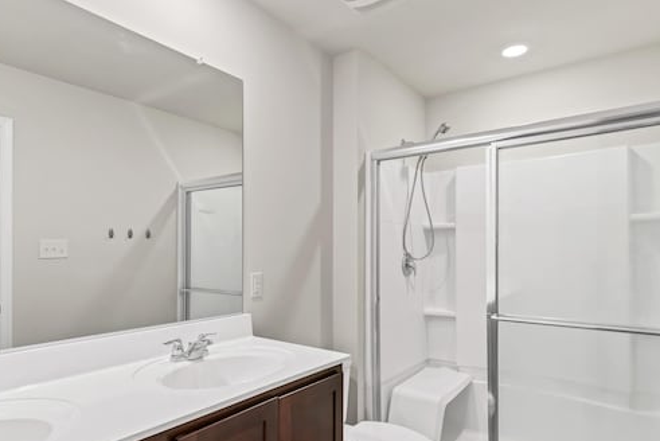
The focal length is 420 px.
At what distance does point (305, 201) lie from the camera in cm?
227

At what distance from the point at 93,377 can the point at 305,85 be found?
174cm

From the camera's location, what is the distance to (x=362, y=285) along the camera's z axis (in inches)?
95.9

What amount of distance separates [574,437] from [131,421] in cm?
213

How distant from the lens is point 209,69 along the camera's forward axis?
1789 mm

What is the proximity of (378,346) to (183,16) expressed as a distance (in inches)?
75.6

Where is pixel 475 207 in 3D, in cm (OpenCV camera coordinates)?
(94, -8, 280)

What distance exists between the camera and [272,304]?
6.61 ft

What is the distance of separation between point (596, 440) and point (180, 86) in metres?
2.50

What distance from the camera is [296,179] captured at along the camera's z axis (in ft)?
7.26

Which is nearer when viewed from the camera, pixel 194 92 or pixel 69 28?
pixel 69 28

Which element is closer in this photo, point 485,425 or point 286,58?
point 286,58

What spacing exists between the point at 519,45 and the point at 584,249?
1226 mm

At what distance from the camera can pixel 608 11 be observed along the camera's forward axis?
220 centimetres

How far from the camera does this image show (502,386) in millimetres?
2138

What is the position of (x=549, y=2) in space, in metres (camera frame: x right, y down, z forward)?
(1.02, -1.02, 2.09)

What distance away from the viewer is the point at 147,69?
1.58 m

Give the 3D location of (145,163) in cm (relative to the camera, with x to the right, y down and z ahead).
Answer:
(-70, -21, 157)

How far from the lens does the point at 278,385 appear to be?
1.25m

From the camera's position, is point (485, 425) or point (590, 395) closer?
point (590, 395)

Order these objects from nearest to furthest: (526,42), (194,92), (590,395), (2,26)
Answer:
(2,26) < (194,92) < (590,395) < (526,42)

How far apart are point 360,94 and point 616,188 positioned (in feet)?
4.47

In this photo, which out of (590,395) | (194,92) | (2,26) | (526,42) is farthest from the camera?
(526,42)
